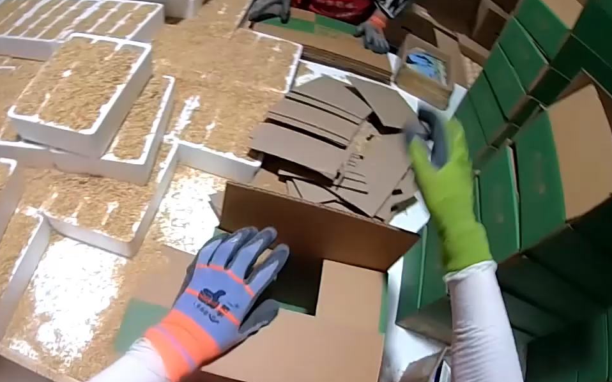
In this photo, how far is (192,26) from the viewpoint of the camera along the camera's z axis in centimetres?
97.9

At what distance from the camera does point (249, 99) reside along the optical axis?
85.8 cm

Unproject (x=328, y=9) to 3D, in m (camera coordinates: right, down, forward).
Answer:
(0.119, -0.641, 1.291)

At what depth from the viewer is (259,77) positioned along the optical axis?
0.91 metres

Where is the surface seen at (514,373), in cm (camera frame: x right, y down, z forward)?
(21.5, 15.5, 31.2)

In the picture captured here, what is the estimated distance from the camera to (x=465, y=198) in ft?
1.29

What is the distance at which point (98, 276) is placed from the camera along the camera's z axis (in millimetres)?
615

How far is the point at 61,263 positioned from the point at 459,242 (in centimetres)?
64.9

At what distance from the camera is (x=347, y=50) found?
1.14 metres

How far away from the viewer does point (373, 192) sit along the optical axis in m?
0.77

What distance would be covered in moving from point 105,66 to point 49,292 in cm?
42.8

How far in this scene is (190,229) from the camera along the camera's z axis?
0.72 metres

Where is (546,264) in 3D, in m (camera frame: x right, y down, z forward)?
(0.358, 0.081, 0.484)

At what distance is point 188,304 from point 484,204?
0.47 metres

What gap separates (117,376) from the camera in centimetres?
31.3
